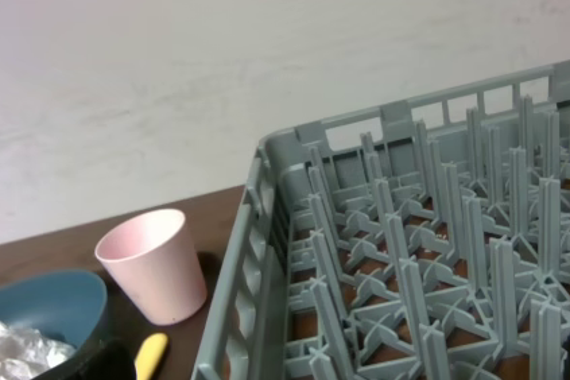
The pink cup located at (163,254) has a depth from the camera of 35cm.
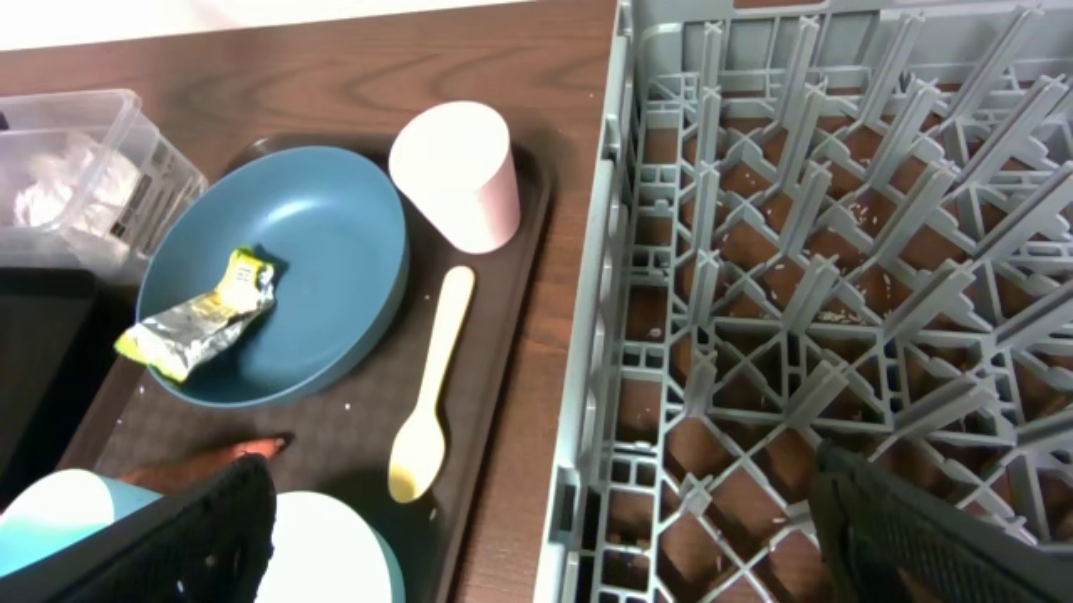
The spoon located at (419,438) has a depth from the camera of 34cm.
